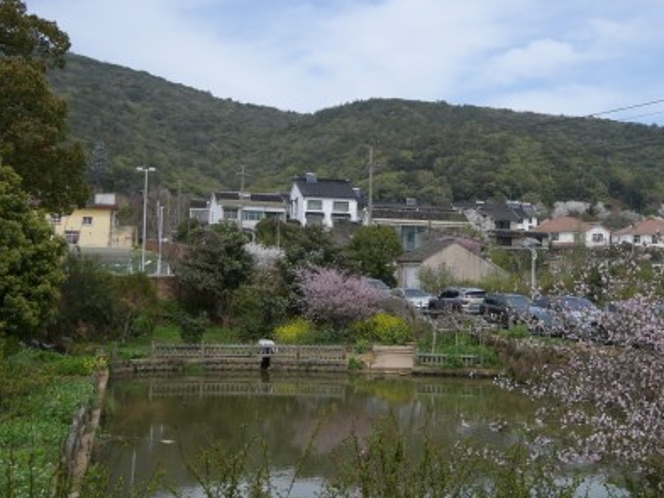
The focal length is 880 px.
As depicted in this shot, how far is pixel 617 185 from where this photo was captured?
64.8m

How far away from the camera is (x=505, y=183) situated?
71.5 meters

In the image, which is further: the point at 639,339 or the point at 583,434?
the point at 583,434

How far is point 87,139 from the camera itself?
64059 millimetres

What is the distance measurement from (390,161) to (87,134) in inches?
970

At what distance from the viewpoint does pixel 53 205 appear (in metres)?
21.9

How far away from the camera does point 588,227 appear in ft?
196

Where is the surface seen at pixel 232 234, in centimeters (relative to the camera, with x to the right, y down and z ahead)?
(-320, -50, 2964)

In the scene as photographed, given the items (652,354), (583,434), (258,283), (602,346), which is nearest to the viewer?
(652,354)

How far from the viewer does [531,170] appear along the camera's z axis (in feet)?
231

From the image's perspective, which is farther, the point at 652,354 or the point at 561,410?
the point at 561,410

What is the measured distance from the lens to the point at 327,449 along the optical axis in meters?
15.4

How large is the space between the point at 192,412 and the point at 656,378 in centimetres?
1282

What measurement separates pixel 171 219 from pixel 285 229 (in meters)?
25.9

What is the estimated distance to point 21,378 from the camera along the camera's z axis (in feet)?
44.6

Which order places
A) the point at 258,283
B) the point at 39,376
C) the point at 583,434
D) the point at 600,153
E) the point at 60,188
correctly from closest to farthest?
the point at 583,434 → the point at 39,376 → the point at 60,188 → the point at 258,283 → the point at 600,153

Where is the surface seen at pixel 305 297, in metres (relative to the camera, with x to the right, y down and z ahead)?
(-0.80, 1.56, 29.21)

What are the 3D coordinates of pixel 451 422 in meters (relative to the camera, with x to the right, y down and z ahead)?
(2.32, 3.33, 17.00)

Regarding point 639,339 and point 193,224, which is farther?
point 193,224

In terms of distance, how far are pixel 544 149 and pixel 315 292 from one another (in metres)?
47.5

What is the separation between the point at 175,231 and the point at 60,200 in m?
33.1

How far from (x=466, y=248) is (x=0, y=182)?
102 feet

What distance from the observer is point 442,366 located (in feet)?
84.4
